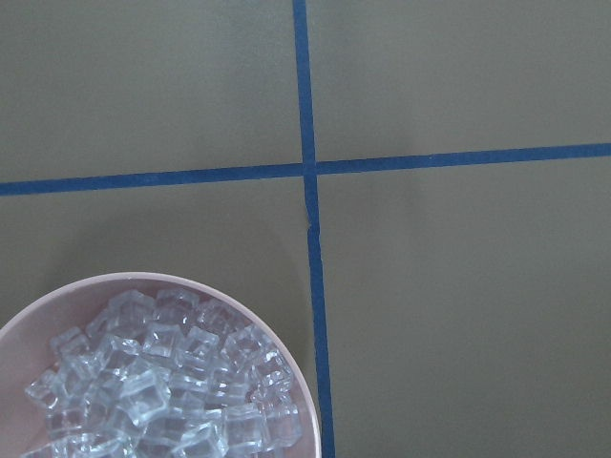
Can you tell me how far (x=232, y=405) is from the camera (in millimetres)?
284

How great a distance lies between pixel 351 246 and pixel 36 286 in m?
0.24

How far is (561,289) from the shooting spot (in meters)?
0.34

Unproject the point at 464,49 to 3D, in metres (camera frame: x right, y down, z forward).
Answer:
(0.123, -0.139, 0.344)

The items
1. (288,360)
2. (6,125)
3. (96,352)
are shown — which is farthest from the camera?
(6,125)

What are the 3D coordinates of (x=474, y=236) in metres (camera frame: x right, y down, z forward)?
(0.131, 0.007, 0.343)

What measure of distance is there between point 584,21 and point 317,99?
0.22 meters

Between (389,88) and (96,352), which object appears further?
(389,88)

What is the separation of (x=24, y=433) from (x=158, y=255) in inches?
5.57

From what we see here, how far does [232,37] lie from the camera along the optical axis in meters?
0.34

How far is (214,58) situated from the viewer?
0.34 m

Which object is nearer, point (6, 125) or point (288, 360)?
point (288, 360)

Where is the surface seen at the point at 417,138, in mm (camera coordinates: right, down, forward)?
(86, -69, 343)

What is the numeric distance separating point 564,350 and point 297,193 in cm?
24.2

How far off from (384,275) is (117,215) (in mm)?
210

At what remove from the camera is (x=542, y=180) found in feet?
1.13

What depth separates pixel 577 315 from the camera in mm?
345

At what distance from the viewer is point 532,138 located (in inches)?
13.58

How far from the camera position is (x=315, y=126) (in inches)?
13.46

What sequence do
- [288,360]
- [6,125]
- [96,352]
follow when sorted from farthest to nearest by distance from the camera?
[6,125] > [96,352] > [288,360]

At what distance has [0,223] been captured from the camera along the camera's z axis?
1.103 ft

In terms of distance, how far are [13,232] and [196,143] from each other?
0.15m

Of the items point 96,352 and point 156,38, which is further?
point 156,38
